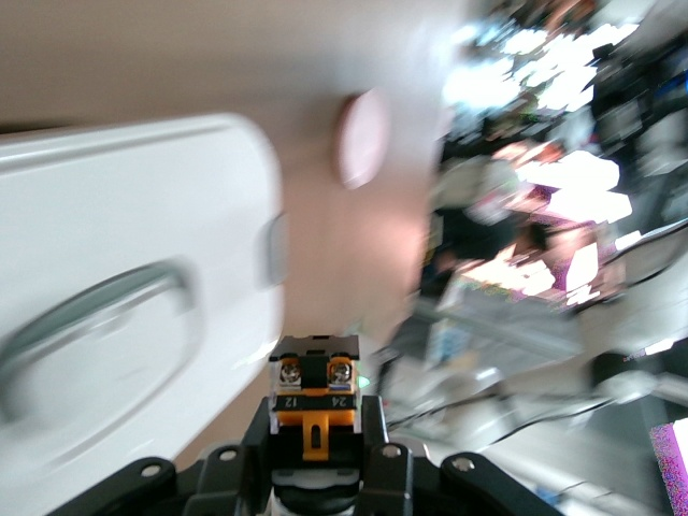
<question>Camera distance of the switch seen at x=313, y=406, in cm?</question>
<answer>13.8 centimetres or so.</answer>
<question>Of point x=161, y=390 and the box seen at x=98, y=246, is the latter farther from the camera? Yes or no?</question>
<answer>no</answer>
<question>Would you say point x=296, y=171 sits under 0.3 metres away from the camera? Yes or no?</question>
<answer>no</answer>
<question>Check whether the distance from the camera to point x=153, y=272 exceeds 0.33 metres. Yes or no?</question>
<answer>no</answer>
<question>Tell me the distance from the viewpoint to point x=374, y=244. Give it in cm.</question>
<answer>Depth: 108.7 centimetres.</answer>
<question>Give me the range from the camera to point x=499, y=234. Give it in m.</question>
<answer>I'd estimate 2.311 metres.</answer>
